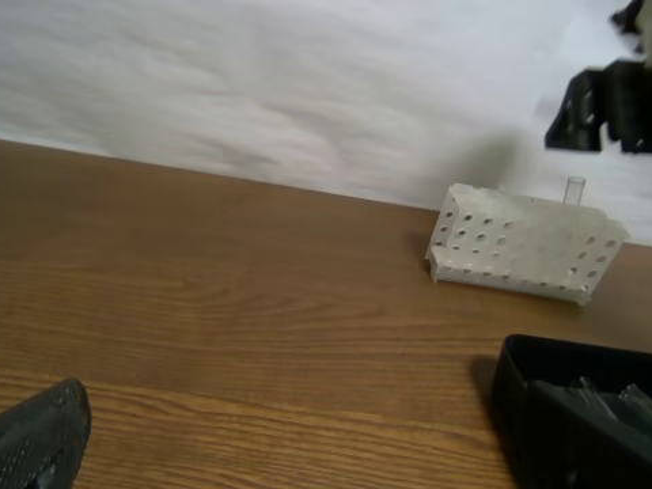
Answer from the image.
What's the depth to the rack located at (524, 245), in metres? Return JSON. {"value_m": 0.481}
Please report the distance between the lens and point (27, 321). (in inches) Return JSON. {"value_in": 12.8}
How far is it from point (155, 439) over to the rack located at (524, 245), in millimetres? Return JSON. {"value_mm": 402}
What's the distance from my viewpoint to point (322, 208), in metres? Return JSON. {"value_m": 0.593}
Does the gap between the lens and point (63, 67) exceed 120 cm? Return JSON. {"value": false}
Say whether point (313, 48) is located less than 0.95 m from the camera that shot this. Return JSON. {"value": true}
